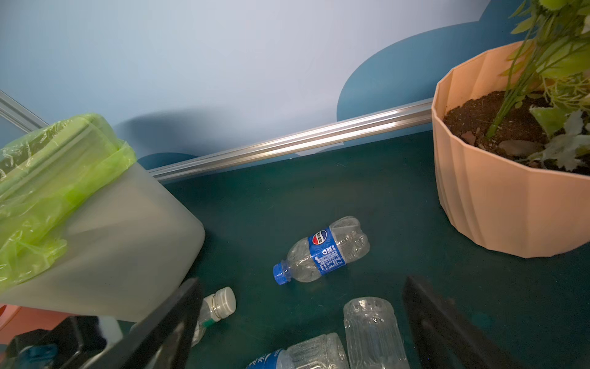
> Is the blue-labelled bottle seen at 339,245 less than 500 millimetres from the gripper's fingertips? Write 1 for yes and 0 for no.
1
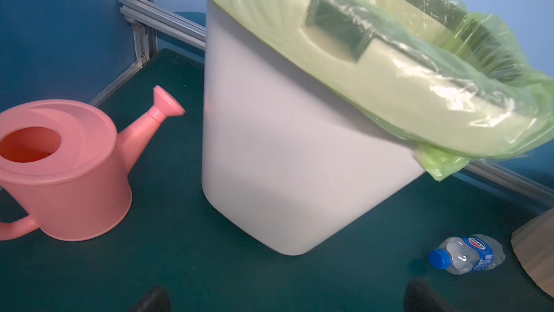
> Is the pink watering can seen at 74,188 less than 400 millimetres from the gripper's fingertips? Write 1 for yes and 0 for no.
1
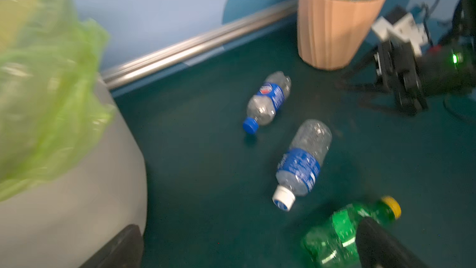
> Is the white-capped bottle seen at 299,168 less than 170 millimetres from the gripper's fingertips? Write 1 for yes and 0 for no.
0
